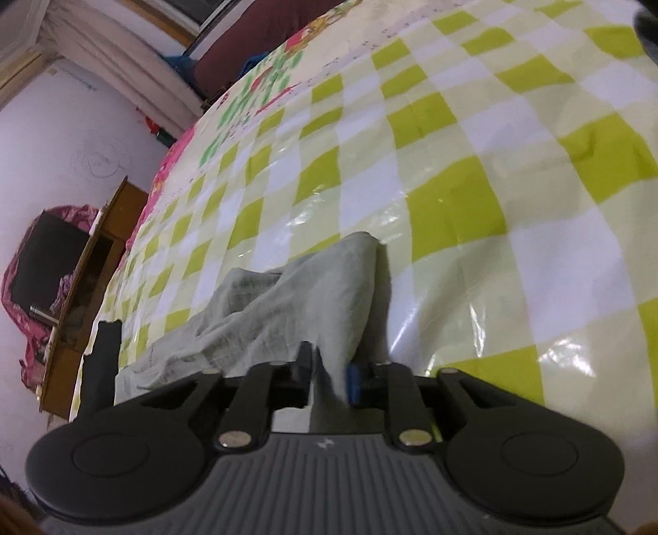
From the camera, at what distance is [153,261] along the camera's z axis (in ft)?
1.695

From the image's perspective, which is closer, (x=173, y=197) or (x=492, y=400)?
(x=492, y=400)

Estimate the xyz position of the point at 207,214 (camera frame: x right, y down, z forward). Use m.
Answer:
(-0.181, -0.091, 0.446)

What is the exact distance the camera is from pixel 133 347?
0.416m

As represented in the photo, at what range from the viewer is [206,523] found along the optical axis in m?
0.032

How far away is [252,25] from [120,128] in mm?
1324

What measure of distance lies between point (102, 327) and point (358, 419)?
26.26 inches

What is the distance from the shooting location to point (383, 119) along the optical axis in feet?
0.814

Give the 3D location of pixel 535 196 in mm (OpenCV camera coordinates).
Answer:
(109, -40, 126)

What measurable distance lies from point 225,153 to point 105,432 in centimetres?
57.8

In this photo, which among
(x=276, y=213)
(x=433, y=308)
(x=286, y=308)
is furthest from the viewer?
(x=276, y=213)

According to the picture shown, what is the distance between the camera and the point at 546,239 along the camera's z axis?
11.6 cm

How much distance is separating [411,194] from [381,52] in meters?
0.320

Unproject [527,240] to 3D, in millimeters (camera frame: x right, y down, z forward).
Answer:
(97, -16, 123)

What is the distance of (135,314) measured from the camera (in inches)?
18.30

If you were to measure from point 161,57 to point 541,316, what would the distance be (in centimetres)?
269.2

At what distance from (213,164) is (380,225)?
48.9 centimetres

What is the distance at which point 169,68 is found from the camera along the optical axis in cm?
170.5

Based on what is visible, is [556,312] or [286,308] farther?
[286,308]

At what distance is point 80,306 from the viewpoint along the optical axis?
1.190 m

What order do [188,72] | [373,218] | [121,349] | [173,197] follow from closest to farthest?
[373,218]
[121,349]
[173,197]
[188,72]

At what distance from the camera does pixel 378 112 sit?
0.258m

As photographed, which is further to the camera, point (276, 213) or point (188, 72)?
point (188, 72)
